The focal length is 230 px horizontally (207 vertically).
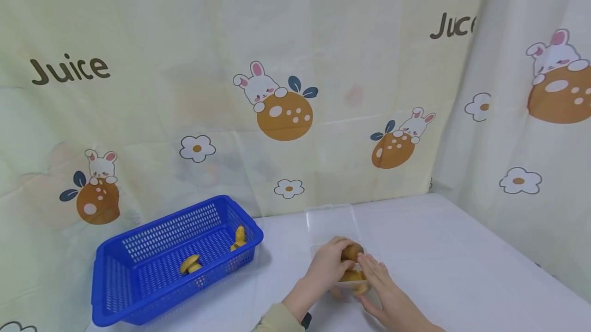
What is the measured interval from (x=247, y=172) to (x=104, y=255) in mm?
400

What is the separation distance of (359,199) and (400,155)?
0.201 metres

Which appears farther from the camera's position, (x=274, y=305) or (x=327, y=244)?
(x=327, y=244)

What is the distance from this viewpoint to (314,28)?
44.4 cm

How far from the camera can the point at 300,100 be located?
0.524 m

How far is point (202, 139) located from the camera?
591 millimetres

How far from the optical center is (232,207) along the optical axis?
67.5 cm

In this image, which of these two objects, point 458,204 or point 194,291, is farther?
point 458,204

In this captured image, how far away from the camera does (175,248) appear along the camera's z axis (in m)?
0.657

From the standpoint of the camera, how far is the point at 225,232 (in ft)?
2.325

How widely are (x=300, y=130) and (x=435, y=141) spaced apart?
418 millimetres

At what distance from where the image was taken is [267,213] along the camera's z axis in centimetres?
74.8

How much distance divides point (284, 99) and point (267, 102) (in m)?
0.039

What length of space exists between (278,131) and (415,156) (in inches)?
17.02

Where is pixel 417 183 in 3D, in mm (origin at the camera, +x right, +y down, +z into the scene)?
(445, 65, 767)

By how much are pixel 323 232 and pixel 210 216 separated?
35.7 centimetres

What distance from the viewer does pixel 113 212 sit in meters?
0.603

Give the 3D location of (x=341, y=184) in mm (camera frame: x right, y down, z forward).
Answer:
(172, 63, 704)

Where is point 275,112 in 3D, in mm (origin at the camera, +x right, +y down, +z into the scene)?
(-25, -139, 530)

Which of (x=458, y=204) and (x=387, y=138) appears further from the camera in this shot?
(x=458, y=204)

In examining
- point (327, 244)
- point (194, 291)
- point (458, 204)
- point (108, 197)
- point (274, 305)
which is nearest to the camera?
point (274, 305)

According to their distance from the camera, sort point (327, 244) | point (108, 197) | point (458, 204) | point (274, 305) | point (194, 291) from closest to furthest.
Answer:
point (274, 305) < point (327, 244) < point (194, 291) < point (108, 197) < point (458, 204)

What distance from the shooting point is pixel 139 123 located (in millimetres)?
530
